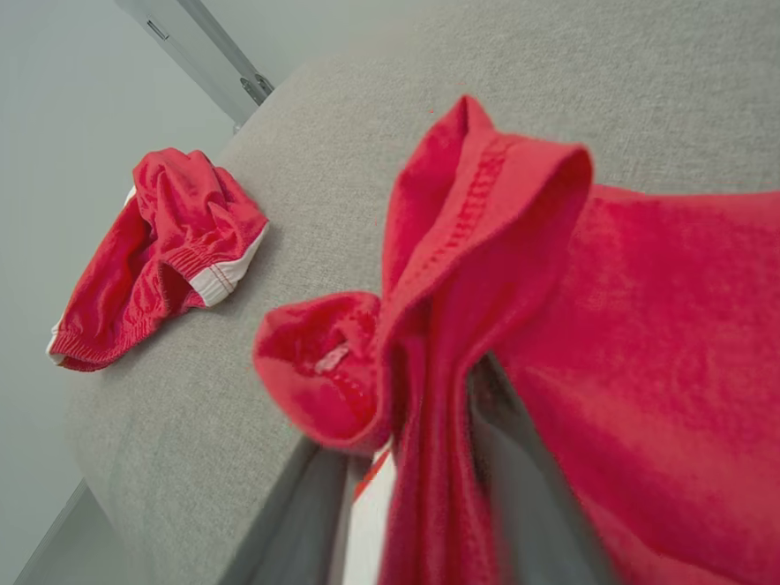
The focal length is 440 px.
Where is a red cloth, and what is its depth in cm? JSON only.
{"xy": [168, 266], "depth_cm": 25.8}
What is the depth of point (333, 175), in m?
0.274
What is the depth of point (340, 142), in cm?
29.5
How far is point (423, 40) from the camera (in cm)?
31.7
